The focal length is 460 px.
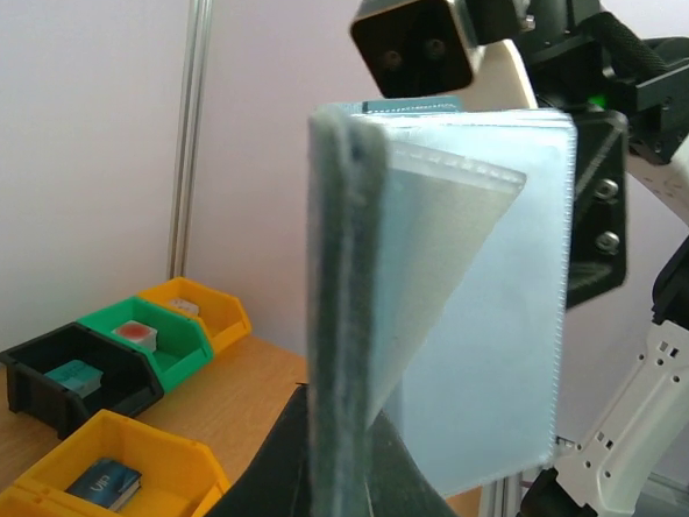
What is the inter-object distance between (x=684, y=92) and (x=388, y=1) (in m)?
0.189

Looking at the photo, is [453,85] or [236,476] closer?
[453,85]

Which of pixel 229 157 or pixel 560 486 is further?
pixel 229 157

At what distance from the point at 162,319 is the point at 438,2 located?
2.384 ft

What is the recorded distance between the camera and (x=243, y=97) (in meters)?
0.828

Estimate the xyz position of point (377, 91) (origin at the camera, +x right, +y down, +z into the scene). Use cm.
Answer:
(5.5, -27.6, 74.7)

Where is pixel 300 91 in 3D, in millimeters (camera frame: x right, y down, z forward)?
(-77, -293, 790)

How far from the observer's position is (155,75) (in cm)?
76.6

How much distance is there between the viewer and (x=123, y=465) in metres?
0.530

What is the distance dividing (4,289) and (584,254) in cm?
74.2

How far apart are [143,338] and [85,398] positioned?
0.422 ft

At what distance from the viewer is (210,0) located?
0.801 m

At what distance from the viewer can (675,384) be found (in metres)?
0.409

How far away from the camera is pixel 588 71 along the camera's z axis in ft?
0.812

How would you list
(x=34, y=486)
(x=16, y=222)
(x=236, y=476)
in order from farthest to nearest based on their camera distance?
(x=16, y=222) → (x=236, y=476) → (x=34, y=486)

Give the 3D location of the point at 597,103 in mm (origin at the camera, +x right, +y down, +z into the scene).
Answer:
(140, -86, 253)

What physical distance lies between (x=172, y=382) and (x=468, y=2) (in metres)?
0.652

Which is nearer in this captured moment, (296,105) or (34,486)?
(34,486)

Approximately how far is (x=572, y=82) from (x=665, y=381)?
0.311 m

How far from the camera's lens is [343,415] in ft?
0.251

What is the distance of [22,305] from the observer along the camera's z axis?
670mm

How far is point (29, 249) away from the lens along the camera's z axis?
65.2 cm

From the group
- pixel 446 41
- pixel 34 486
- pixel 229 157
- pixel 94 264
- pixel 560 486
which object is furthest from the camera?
pixel 229 157
